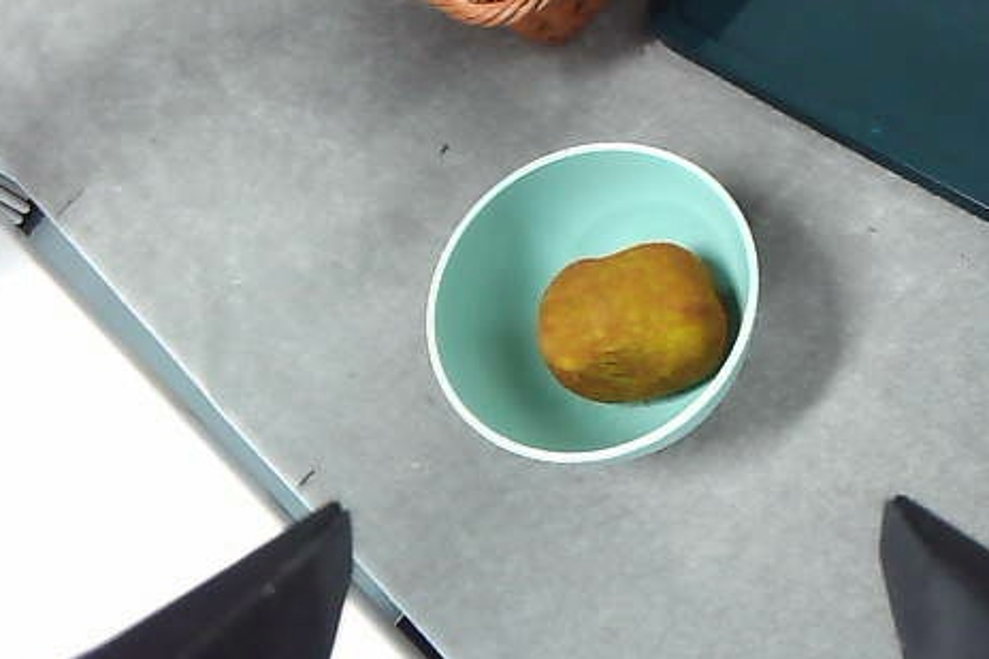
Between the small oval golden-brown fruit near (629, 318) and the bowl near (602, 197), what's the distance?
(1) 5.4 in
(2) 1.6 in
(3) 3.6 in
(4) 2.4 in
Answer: (4)
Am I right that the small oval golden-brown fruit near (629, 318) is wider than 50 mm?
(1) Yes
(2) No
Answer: (1)
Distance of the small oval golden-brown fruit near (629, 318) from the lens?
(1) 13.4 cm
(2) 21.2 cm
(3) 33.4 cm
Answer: (3)
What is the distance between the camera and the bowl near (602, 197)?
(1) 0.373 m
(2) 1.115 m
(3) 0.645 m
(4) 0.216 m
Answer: (1)
